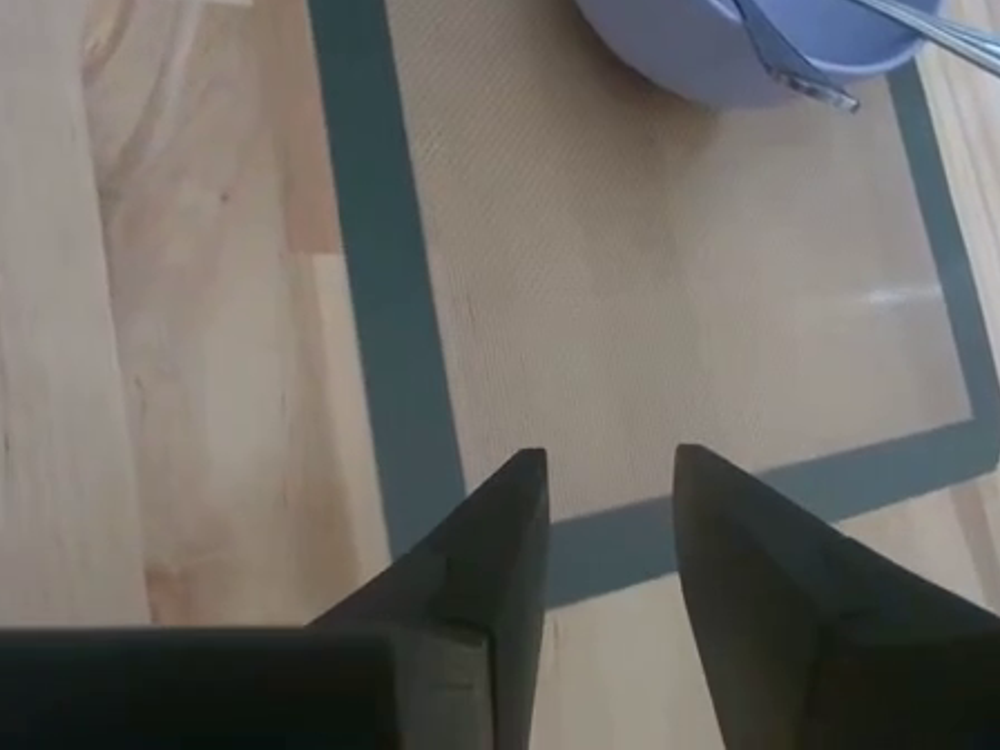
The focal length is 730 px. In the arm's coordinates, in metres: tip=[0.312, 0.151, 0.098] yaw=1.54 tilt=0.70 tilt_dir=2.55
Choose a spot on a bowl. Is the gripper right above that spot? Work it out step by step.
Bowl: pixel (733, 27)
Where the gripper would land: (424, 494)
Error right in the picture ≈ 0.063 m
Error up in the picture ≈ 0.126 m
Picture right, in the arm's axes = (cos(yaw), sin(yaw)) = (cos(1.54), sin(1.54)) = (0.031, 1.000)
Picture up, in the arm's axes = (-sin(yaw), cos(yaw)) = (-1.000, 0.031)
Move = error right * picture right + error up * picture up = 0.063 * (0.031, 1.000) + 0.126 * (-1.000, 0.031) = (-0.124, 0.067) m
Target = tip + move = (0.312, 0.151) + (-0.124, 0.067) = (0.188, 0.218) m
Distance to move = sqrt((-0.124)^2 + 0.067^2) = 0.141 m
Lined up (within 0.02 m)? 0.141 >= 0.02, so no
